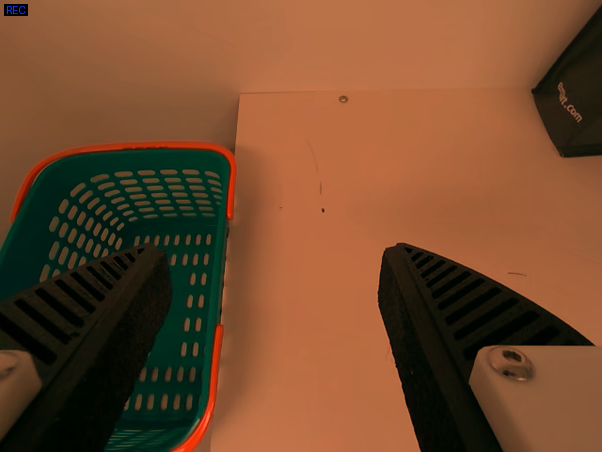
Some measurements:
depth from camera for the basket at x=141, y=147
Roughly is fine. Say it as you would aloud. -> Fifty centimetres.
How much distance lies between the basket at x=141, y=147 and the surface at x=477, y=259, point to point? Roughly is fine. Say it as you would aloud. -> Forty-seven centimetres.
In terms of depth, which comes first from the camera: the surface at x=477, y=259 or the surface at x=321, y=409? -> The surface at x=321, y=409.
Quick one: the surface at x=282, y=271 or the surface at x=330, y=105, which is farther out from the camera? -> The surface at x=330, y=105.
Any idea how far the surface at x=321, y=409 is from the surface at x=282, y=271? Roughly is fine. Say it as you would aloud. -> Sixteen centimetres.
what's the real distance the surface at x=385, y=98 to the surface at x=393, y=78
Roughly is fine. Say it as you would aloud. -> Three centimetres.
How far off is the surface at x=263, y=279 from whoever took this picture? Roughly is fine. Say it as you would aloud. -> Forty-six centimetres.
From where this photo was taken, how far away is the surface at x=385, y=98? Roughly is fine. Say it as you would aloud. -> Fifty-nine centimetres.
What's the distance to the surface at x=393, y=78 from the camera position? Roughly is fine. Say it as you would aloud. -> Fifty-eight centimetres.
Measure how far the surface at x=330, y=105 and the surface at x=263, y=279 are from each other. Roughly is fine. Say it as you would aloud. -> Thirty centimetres.
